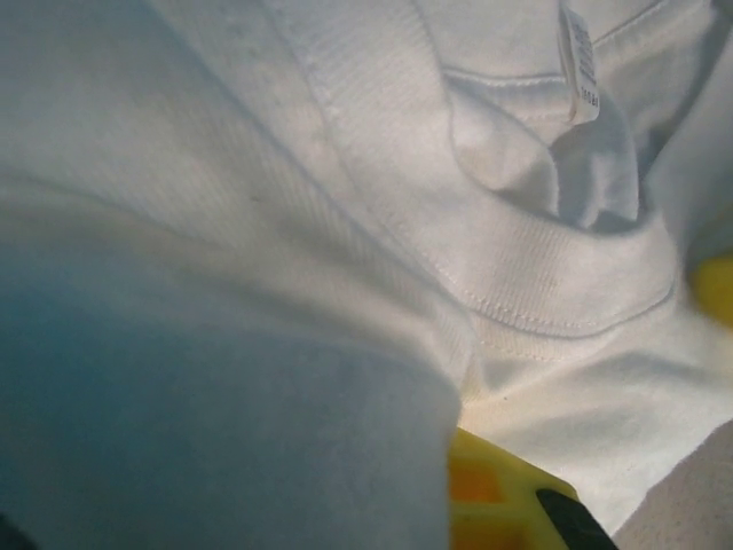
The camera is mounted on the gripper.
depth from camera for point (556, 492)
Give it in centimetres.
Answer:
6.2
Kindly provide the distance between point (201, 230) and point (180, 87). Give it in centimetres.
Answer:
2.3
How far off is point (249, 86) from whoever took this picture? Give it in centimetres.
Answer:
7.5
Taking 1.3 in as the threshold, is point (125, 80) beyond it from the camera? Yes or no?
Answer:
Yes.
